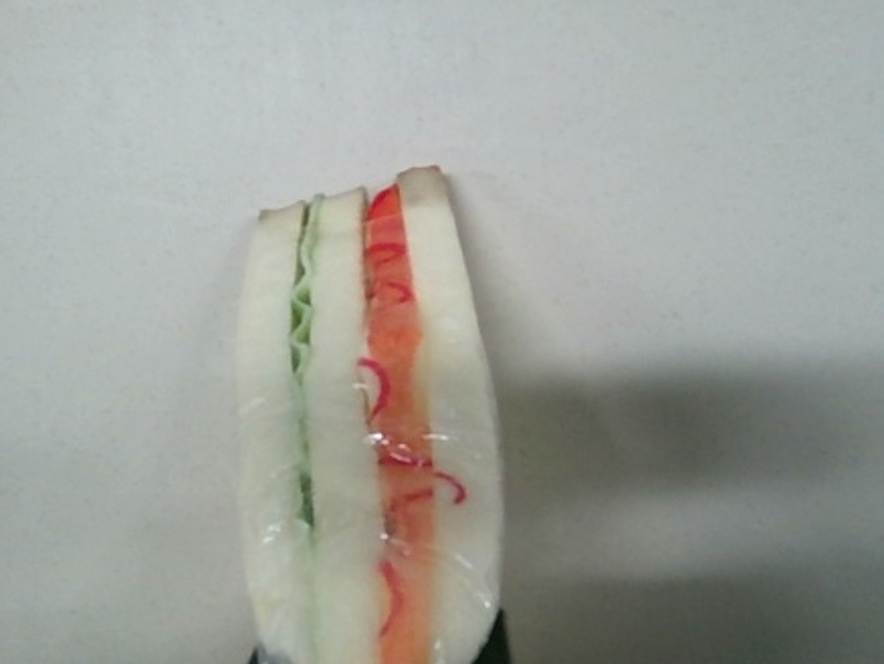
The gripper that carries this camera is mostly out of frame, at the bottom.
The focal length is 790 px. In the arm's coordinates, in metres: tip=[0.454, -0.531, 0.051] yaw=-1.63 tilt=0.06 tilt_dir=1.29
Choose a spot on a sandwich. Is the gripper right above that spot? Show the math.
Sandwich: at (372, 487)
Spot straight below the gripper: (393, 646)
Gap right in the picture ≈ 0.000 m
Gap up in the picture ≈ 0.041 m
Picture right, in the arm's axes = (cos(yaw), sin(yaw)) = (cos(-1.63), sin(-1.63)) = (-0.059, -0.998)
Picture up, in the arm's axes = (-sin(yaw), cos(yaw)) = (0.998, -0.059)
Move = gap right · picture right + gap up · picture up = 0.000 · (-0.059, -0.998) + 0.041 · (0.998, -0.059) = (0.041, -0.002) m
New position = tip + move = (0.454, -0.531) + (0.041, -0.002) = (0.495, -0.533) m
Length of the move = √(0.041² + (-0.002)²) = 0.041 m
Lined up (within 0.02 m)? 0.041 ≥ 0.02, so no
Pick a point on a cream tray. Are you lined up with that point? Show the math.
Cream tray: at (769, 202)
Spot straight below the gripper: (393, 646)
Gap right in the picture ≈ 0.088 m
Gap up in the picture ≈ 0.094 m
Picture right, in the arm's axes = (cos(yaw), sin(yaw)) = (cos(-1.63), sin(-1.63)) = (-0.059, -0.998)
Picture up, in the arm's axes = (-sin(yaw), cos(yaw)) = (0.998, -0.059)
Move = gap right · picture right + gap up · picture up = 0.088 · (-0.059, -0.998) + 0.094 · (0.998, -0.059) = (0.089, -0.093) m
New position = tip + move = (0.454, -0.531) + (0.089, -0.093) = (0.543, -0.624) m
Length of the move = √(0.089² + (-0.093)²) = 0.129 m
Lined up (within 0.02 m)? 0.129 ≥ 0.02, so no
